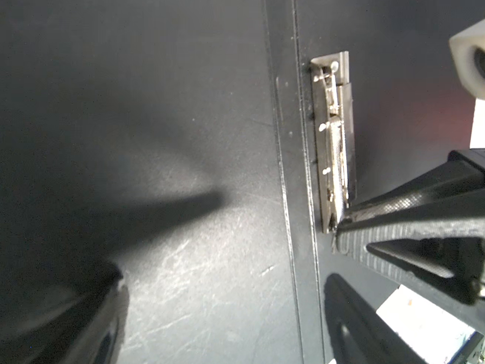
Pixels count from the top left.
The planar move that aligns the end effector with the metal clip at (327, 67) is 55 mm to the right and 63 mm up.
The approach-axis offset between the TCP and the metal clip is 71 mm.
